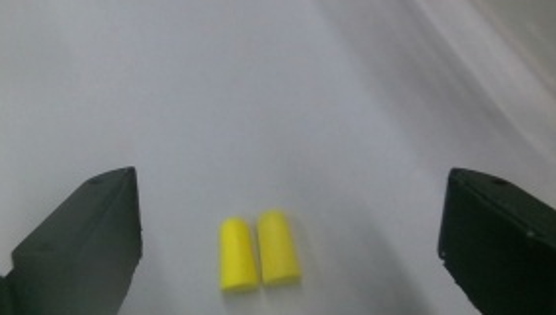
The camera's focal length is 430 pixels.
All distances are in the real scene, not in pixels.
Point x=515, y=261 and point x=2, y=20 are 25.0 cm apart.
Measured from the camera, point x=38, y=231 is 6.8 cm away.
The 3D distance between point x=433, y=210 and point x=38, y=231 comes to 12.1 cm.
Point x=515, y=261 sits 7.3 cm from the camera.
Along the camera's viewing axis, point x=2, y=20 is 21.6 cm out.
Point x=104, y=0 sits 21.3 cm from the camera.
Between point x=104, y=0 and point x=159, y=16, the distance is 3.5 cm.
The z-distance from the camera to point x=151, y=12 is 20.5 cm.
